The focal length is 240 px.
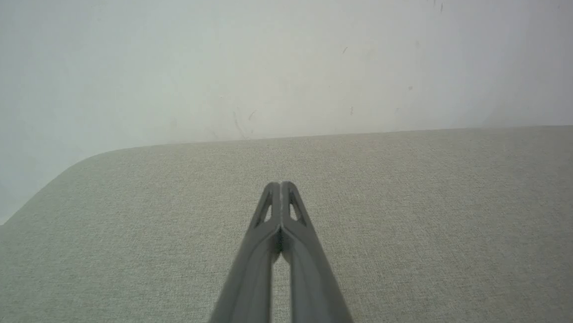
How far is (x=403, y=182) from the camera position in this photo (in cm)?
29.3

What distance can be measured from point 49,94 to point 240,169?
0.522 m

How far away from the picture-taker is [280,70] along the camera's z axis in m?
0.509

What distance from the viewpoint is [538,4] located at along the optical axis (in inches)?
17.24

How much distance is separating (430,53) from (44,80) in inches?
32.35

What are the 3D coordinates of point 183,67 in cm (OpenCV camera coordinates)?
(-21.4, -19.5, 50.3)

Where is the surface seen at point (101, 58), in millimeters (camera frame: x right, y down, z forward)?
(-376, -210, 485)

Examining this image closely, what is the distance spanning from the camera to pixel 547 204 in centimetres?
24.7

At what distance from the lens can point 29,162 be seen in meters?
0.633

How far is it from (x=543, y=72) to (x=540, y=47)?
0.222ft

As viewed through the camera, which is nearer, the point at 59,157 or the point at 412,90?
the point at 412,90

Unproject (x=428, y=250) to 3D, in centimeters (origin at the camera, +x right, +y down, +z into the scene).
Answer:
(12.2, 7.8, 21.2)

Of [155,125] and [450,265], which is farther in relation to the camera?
[155,125]

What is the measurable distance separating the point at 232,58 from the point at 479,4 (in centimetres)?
49.0

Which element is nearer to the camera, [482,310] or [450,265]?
[482,310]

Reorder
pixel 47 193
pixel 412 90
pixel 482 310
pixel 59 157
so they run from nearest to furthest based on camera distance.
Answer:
pixel 482 310 → pixel 47 193 → pixel 412 90 → pixel 59 157

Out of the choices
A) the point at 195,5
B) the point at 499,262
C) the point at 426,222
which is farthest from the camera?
the point at 195,5

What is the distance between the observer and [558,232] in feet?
0.712

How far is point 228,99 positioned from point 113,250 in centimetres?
38.5

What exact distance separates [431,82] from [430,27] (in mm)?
120

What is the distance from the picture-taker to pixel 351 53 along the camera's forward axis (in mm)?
489

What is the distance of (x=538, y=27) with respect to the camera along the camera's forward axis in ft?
1.525

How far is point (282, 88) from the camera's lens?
534 millimetres
